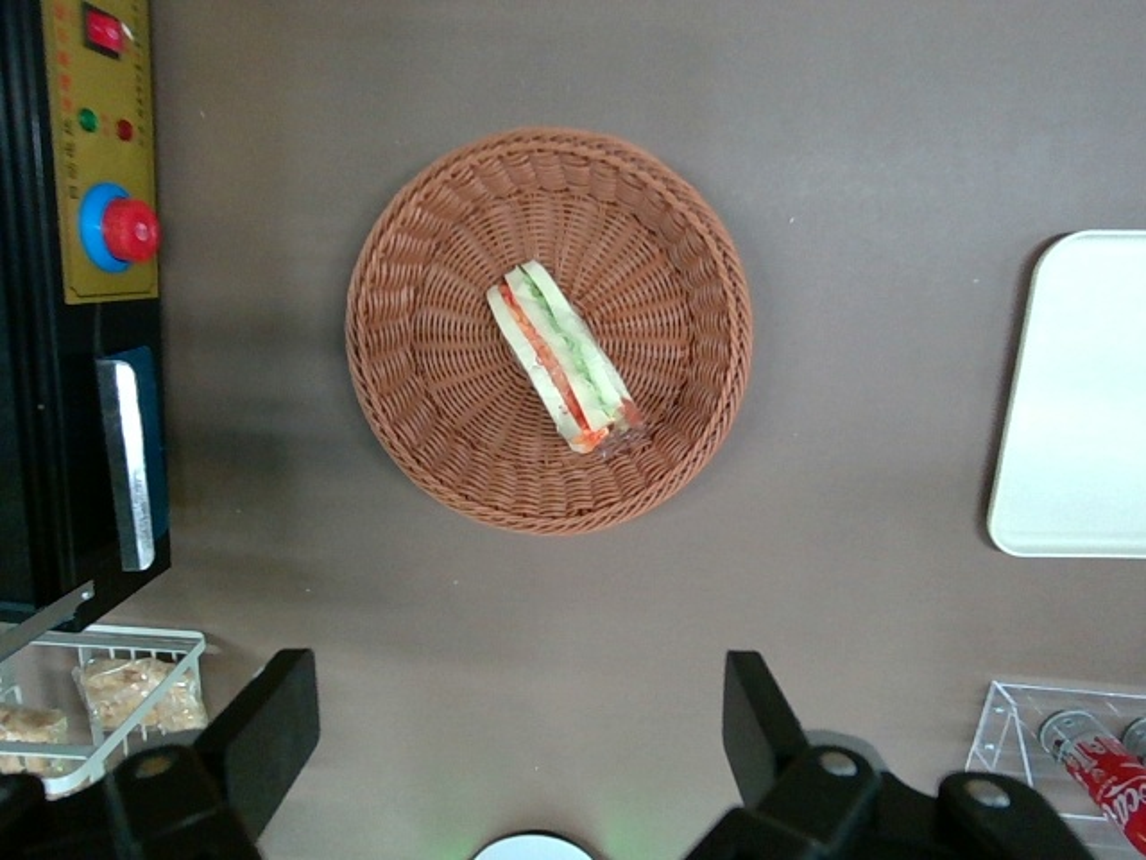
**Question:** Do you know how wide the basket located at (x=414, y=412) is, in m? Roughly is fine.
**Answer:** 0.29

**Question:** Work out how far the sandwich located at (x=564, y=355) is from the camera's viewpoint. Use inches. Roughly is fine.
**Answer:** 18

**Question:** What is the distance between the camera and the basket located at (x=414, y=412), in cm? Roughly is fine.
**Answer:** 55

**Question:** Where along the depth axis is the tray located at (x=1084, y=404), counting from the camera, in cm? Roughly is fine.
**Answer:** 55

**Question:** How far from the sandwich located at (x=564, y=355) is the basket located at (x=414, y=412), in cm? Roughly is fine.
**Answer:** 15

